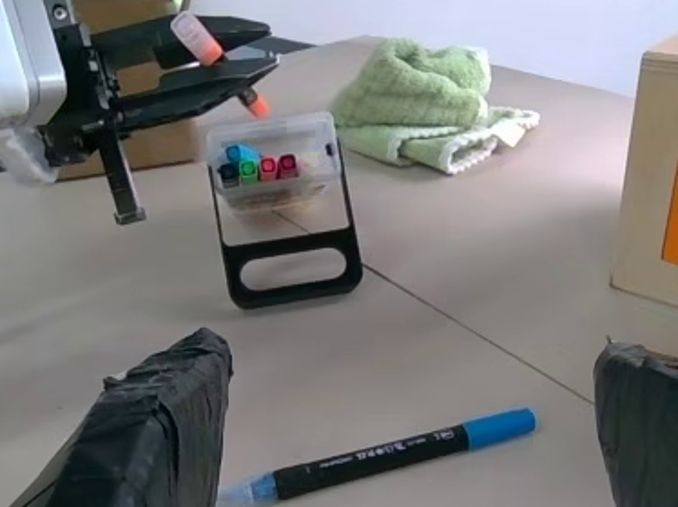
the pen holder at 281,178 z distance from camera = 39 centimetres.
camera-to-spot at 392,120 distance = 58 centimetres.
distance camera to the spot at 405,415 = 32 centimetres.
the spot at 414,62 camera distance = 58 centimetres.
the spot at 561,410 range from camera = 32 centimetres.
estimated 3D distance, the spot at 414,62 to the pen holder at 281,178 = 24 centimetres.
